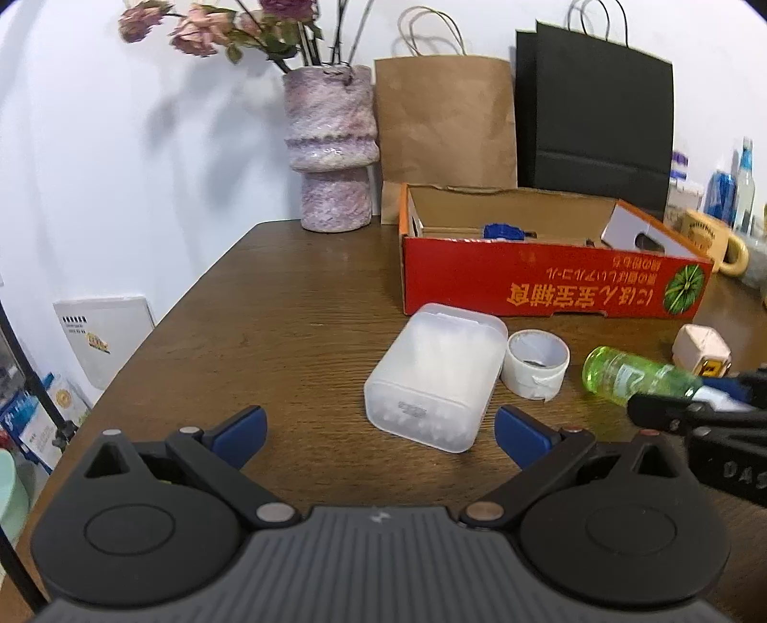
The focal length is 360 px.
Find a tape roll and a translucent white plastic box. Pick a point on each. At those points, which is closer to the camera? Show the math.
Tape roll: pixel (533, 377), depth: about 20.4 cm
Translucent white plastic box: pixel (430, 390), depth: about 17.3 cm
Depths: 17.3 < 20.4
Answer: translucent white plastic box
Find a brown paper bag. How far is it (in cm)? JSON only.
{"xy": [446, 111], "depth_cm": 44.5}
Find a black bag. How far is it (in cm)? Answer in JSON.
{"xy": [592, 102], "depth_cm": 37.2}
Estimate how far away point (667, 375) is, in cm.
14.5
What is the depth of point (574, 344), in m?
0.261
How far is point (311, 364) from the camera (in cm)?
25.5
